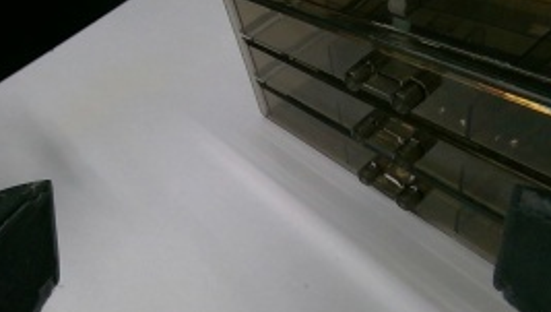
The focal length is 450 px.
[request] is the surface at (341, 172) closer than 10 centimetres to the camera
[reply] No
[request] Where in the image do you see any drawer knobs, and how far from the camera (in cm)?
[reply] (386, 133), 22.2 centimetres
